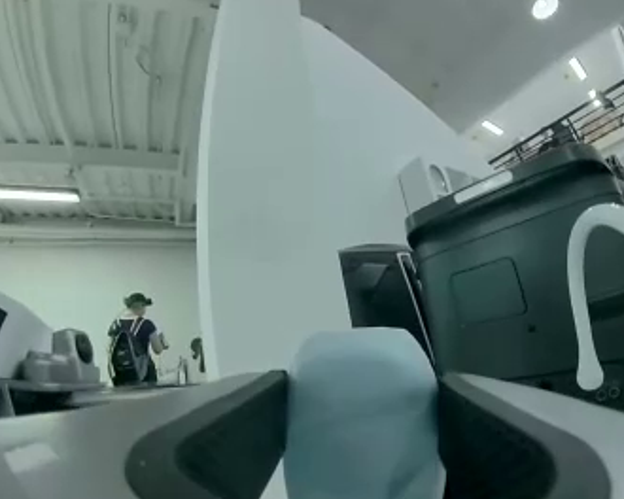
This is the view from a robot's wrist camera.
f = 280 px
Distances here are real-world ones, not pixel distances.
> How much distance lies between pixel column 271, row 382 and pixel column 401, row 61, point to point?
5.748 m.
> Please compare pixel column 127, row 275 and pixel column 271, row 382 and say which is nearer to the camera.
Pixel column 271, row 382.
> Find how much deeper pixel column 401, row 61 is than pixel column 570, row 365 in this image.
4.028 m.
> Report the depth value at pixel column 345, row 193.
1.784 m.
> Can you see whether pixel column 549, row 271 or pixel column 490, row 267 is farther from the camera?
Pixel column 490, row 267.
